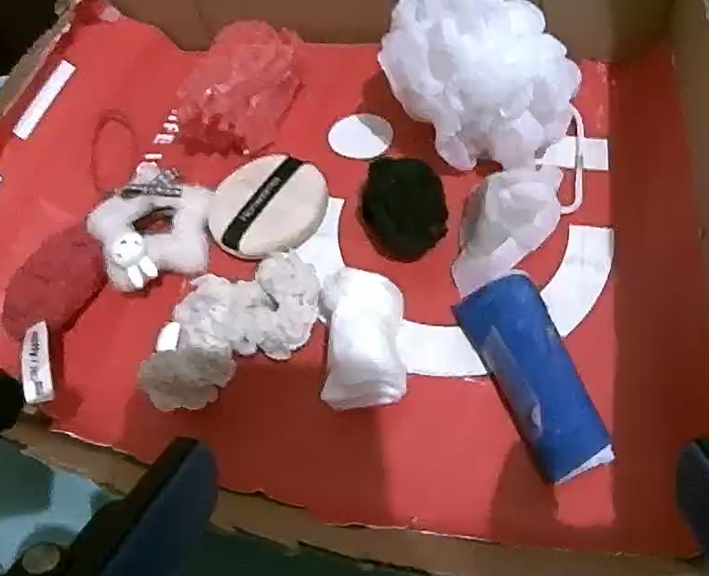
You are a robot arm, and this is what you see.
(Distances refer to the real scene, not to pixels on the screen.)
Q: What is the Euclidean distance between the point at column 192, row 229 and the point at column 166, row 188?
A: 2.5 cm
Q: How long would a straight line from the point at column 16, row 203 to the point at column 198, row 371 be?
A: 17.8 cm
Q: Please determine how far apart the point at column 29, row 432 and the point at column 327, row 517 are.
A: 12.2 cm
